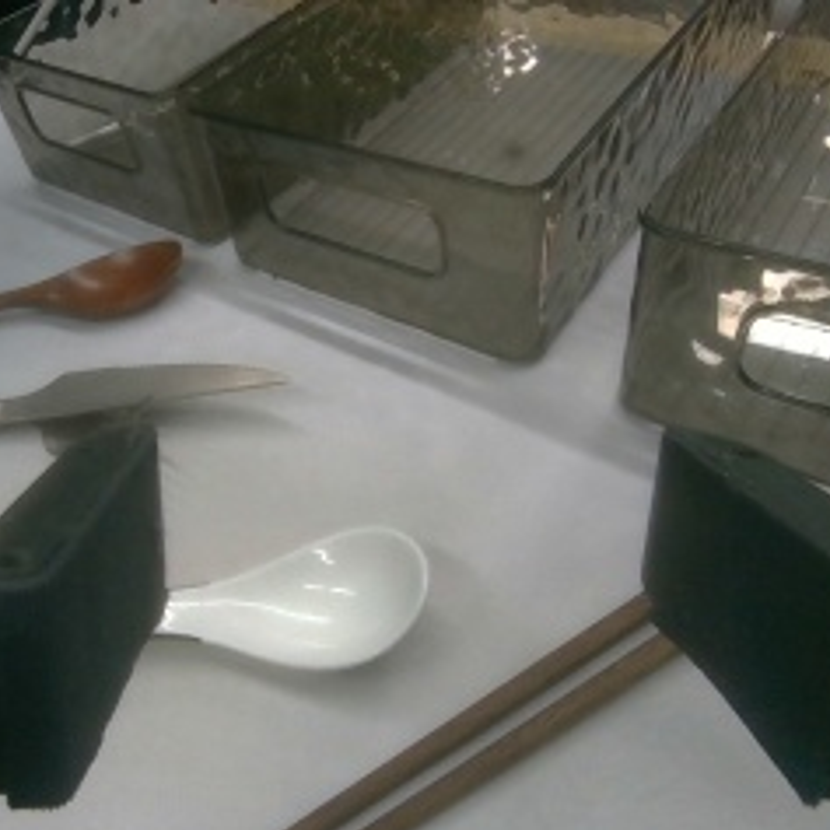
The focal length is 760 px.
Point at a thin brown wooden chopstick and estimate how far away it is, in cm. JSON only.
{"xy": [628, 618], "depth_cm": 21.1}
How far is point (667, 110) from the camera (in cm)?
29.5
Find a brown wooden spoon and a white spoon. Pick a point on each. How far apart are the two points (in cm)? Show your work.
Brown wooden spoon: at (117, 285), depth ≈ 33.0 cm
White spoon: at (313, 611), depth ≈ 23.2 cm
Offset in the image plane ≈ 14.6 cm
Depth offset = 33.0 - 23.2 = 9.8 cm
Total distance = √(offset in the image plane² + depth offset²) = √(14.6² + 9.8²) = 17.6 cm
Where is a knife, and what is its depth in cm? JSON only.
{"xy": [85, 393], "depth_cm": 29.3}
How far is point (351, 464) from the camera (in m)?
0.266
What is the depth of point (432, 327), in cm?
29.6
